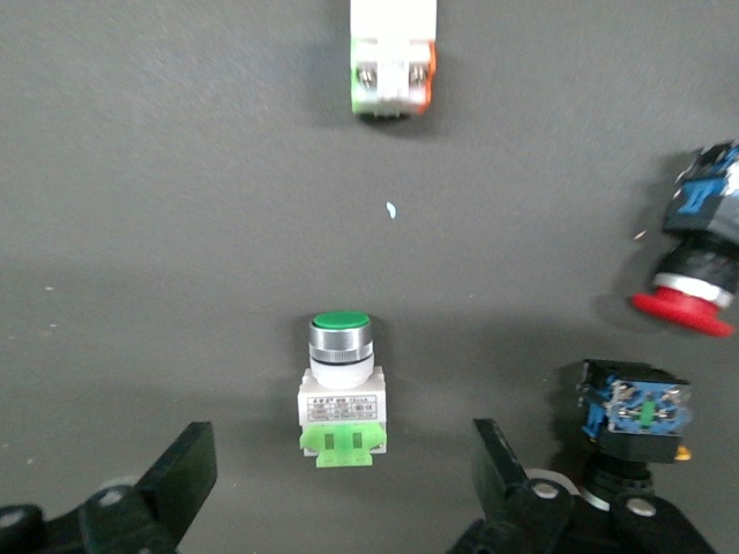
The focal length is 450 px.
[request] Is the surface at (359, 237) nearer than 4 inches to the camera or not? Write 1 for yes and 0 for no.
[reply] 0
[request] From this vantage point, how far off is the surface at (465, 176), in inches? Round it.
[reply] 8 inches
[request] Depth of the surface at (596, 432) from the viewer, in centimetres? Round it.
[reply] 20 centimetres
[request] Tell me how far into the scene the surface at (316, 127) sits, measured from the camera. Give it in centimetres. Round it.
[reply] 19 centimetres
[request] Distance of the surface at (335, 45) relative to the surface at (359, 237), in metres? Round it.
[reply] 0.08 metres
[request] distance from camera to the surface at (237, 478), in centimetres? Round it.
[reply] 22 centimetres
